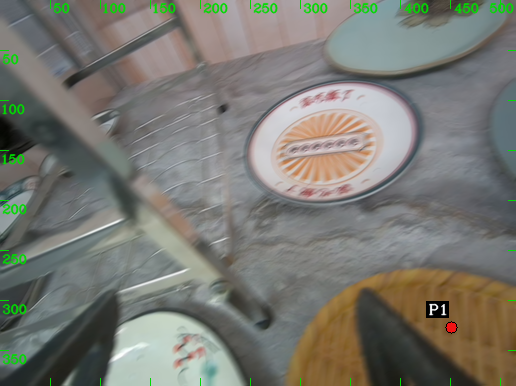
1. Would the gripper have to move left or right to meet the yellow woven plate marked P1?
Right.
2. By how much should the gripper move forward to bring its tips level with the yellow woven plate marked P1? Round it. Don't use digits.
Two centimetres.
